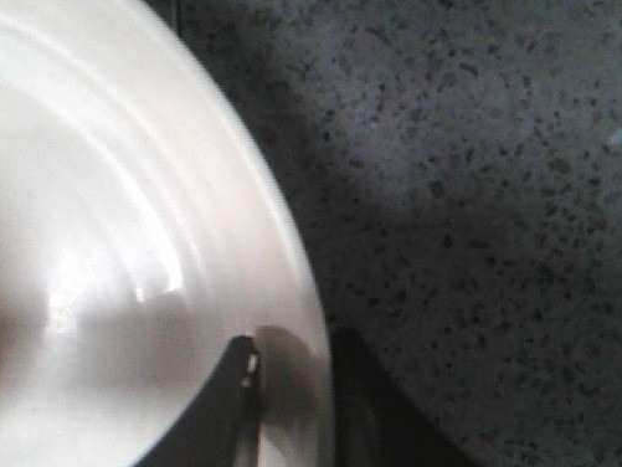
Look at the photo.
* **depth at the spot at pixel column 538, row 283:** 13.0 cm
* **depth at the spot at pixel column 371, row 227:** 12.9 cm
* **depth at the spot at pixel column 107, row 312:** 12.7 cm
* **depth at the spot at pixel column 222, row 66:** 12.6 cm
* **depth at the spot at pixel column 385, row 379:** 9.5 cm
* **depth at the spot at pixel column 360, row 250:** 13.0 cm
